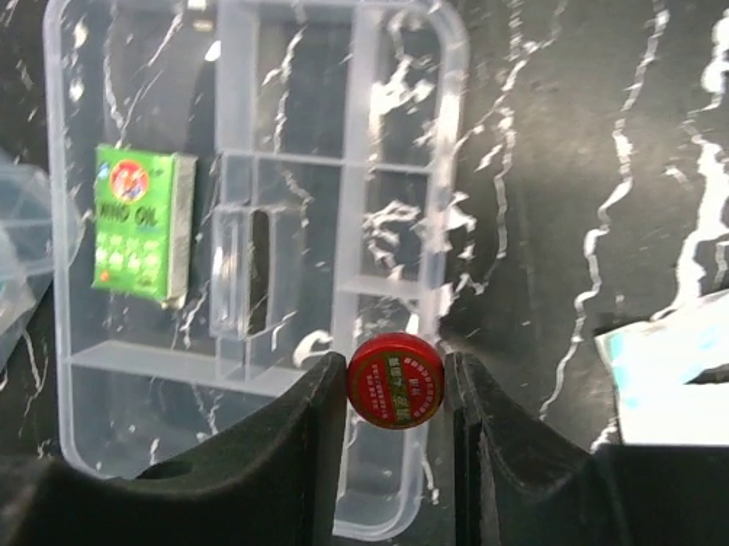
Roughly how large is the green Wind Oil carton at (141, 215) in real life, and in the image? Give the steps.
True size: about 5.6 cm
Edge pixels: (137, 295), (146, 151)
Size in the image = sqrt((146 - 137)^2 + (295 - 151)^2) = 144 px
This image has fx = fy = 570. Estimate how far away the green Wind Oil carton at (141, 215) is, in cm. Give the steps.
Depth = focal length * true size / size in the image = 570 * 5.6 / 144 = 22.2 cm
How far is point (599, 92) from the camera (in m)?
0.207
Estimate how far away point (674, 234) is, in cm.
21.2
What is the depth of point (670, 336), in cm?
21.1
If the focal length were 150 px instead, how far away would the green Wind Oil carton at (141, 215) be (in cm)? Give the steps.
Depth = focal length * true size / size in the image = 150 * 5.6 / 144 = 5.8 cm
